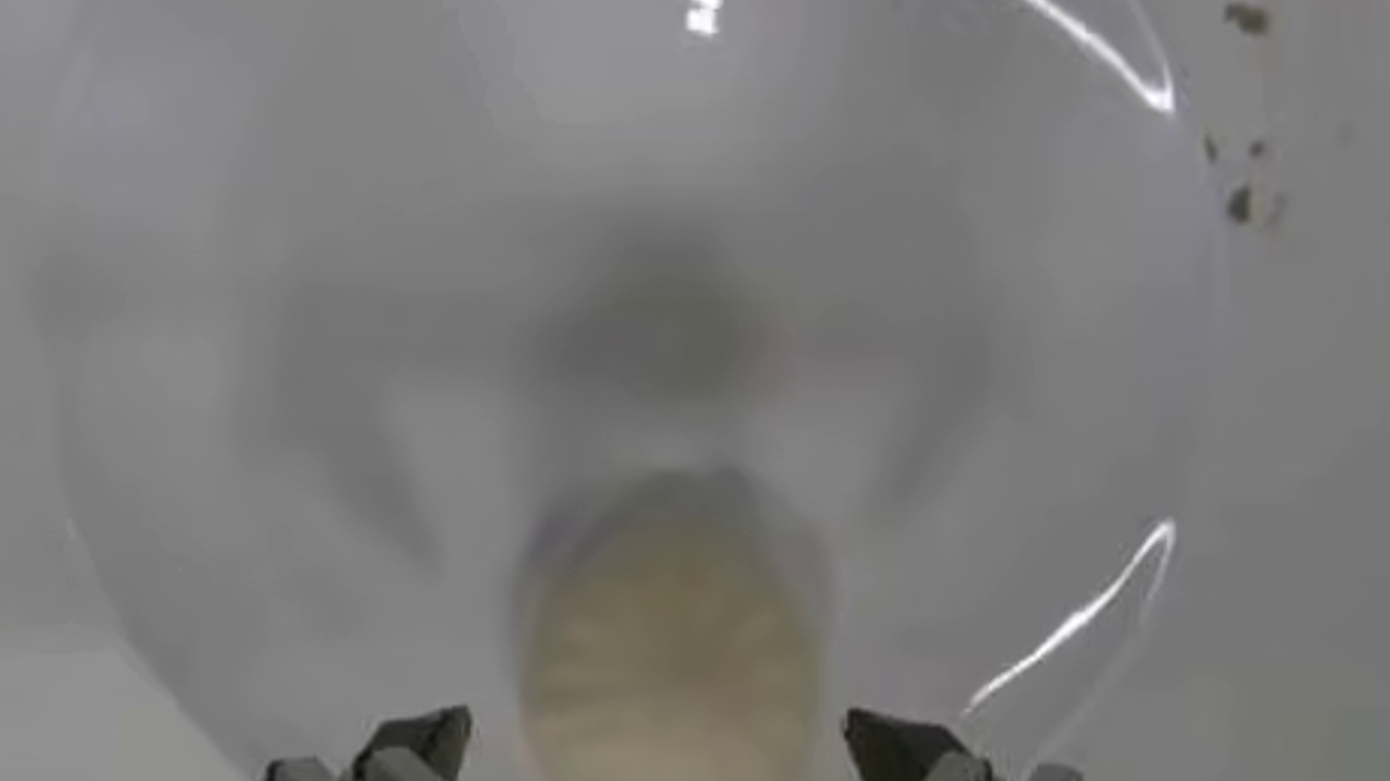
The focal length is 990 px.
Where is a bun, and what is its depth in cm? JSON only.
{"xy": [670, 658], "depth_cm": 28.3}
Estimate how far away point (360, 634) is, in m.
0.272
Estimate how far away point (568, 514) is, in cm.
27.8
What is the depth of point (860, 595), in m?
0.291
